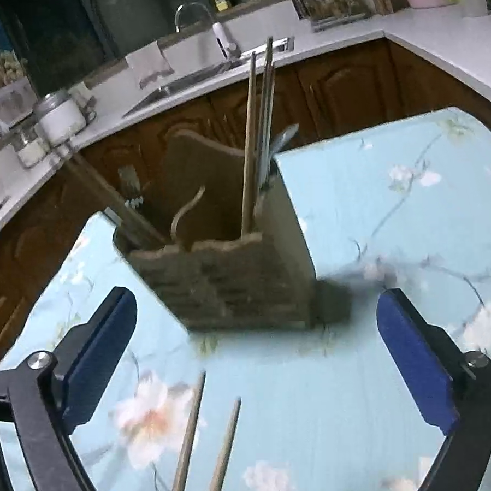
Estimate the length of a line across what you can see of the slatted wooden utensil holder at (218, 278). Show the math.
Physical size ≈ 18.9 cm
Edge pixels: (144, 197), (313, 299)
Size in pixels = sqrt((313 - 144)^2 + (299 - 197)^2) = 197 px
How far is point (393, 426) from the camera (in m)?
0.186
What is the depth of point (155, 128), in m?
1.376
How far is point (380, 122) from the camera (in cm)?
124.6
